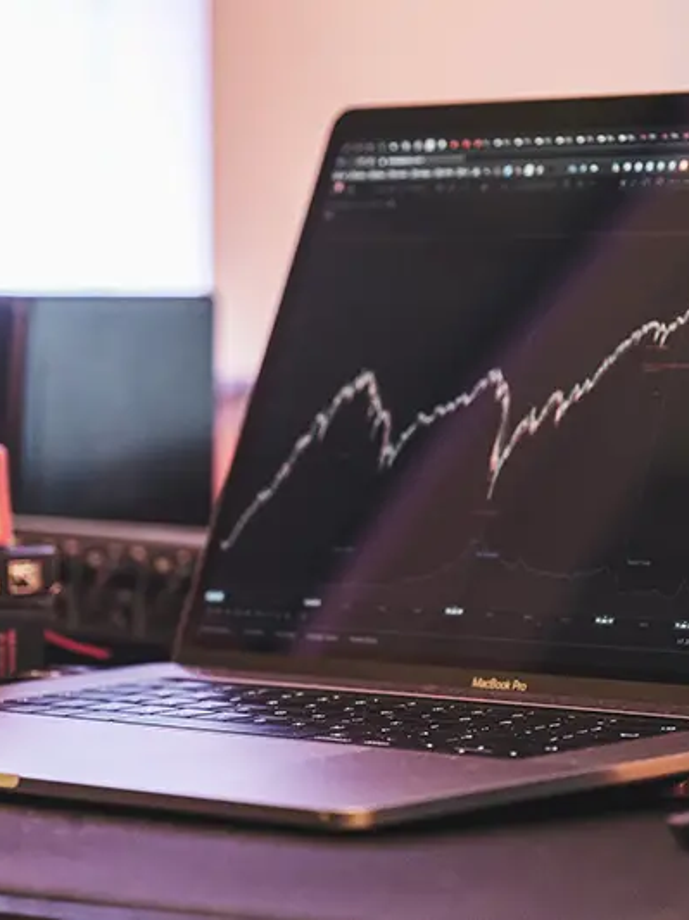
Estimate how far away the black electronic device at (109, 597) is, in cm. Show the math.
Edges: (16, 536), (204, 536)
Actual span ≈ 9.5 cm
Apparent span = 204 − 16 = 188 px
Focal length ≈ 3150 px
Depth = focal length × actual span ÷ apparent span = 3150 × 9.5 ÷ 188 = 159.2 cm
